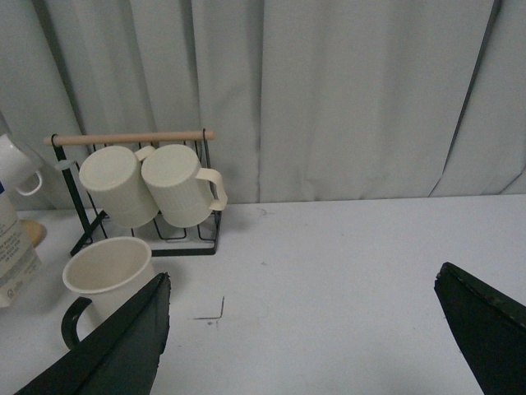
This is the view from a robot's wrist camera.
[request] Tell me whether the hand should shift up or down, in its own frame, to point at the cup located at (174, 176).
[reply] It's down in the gripper's frame.
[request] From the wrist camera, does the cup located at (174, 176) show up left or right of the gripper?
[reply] Left.
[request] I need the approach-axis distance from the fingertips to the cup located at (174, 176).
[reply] I'd say 0.296 m.
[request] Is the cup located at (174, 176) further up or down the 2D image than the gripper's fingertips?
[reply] The cup located at (174, 176) is further up in the 2D image.
